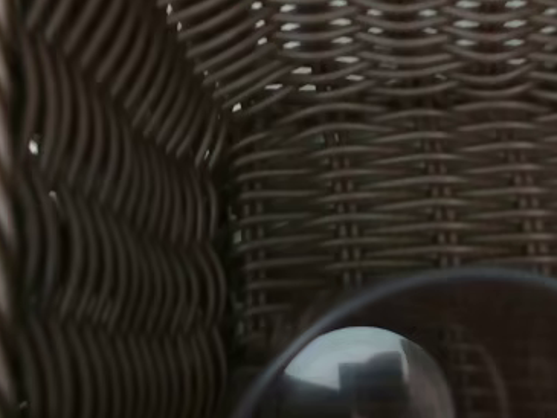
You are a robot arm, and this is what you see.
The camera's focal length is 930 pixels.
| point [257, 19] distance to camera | 233 millimeters |
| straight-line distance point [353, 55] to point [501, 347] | 85 millimeters |
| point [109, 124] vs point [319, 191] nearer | point [109, 124] |
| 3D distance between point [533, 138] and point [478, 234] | 31 millimeters |
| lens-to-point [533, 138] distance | 248 millimeters |
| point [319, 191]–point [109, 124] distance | 70 millimeters |
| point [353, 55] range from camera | 245 millimeters |
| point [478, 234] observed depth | 242 millimeters |
